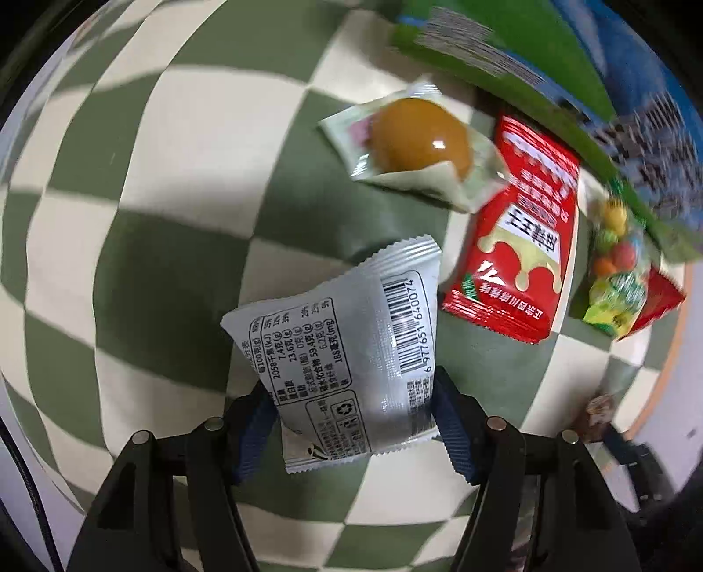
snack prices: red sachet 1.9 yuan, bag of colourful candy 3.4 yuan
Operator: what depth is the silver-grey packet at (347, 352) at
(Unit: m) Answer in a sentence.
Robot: The camera depth at the silver-grey packet at (347, 352) is 0.090 meters.
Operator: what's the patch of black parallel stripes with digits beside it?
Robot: a barcode
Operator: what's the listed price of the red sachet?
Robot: 1.9 yuan
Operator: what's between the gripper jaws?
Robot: a silver-grey packet
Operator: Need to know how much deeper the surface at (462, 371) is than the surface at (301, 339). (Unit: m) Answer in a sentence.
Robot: With the surface at (301, 339) set to zero depth, the surface at (462, 371) sits at 0.021 meters.
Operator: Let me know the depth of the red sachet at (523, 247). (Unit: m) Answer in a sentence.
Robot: The red sachet at (523, 247) appears at a camera distance of 0.098 meters.
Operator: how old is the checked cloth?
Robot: Can't tell the cloth's age from the photo.
